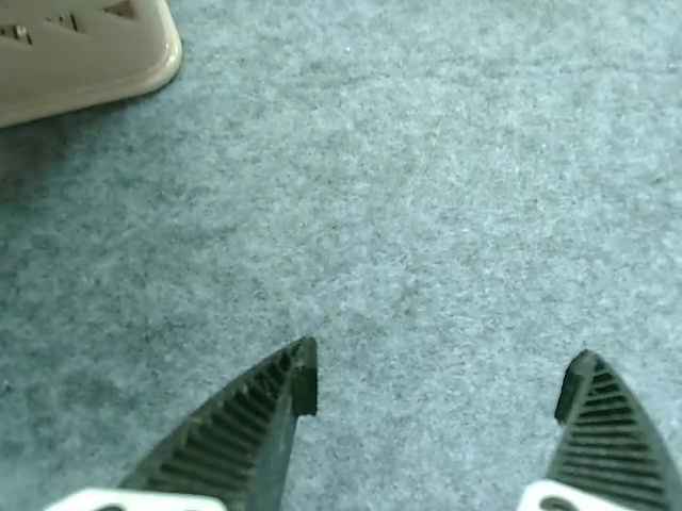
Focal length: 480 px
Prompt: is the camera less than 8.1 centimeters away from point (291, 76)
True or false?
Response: false

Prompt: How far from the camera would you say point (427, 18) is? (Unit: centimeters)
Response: 22.0 centimeters

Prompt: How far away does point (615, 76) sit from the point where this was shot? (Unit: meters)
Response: 0.224 meters

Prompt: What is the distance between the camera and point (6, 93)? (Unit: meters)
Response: 0.173 meters

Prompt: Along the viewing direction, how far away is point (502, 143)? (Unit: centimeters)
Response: 20.7 centimeters

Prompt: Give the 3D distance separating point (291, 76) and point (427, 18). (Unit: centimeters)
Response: 7.1 centimeters

